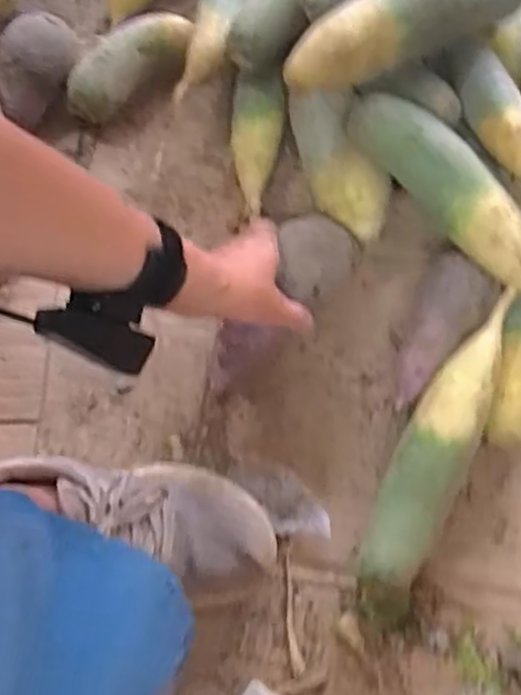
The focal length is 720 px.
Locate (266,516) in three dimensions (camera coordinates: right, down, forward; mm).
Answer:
(5, 130, 567)

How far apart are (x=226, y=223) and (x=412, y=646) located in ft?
1.295

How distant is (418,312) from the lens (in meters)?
0.583

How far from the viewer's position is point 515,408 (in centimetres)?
56.1

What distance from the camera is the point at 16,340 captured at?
0.639 metres

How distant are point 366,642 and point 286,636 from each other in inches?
2.43

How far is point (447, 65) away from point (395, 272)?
18.4 cm

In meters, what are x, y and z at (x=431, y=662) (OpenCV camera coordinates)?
(0.131, 0.239, 0.552)

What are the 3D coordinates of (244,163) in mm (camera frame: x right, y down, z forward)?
(-13, -168, 657)

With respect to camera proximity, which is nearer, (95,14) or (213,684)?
(213,684)

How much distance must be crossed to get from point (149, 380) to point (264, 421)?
0.359ft

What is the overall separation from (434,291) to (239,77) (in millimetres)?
269

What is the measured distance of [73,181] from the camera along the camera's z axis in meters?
0.380

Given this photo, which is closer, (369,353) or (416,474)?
(416,474)

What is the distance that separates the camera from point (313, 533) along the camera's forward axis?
1.930ft

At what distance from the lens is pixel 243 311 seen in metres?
0.525

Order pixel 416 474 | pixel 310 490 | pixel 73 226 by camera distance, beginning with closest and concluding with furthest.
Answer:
pixel 73 226, pixel 416 474, pixel 310 490

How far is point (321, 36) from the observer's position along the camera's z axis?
558 millimetres

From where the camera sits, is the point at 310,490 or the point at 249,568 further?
the point at 310,490

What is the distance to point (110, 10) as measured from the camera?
29.68 inches

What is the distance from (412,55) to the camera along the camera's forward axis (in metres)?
0.591

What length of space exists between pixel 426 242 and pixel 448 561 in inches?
10.93

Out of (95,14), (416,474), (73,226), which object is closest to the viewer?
(73,226)
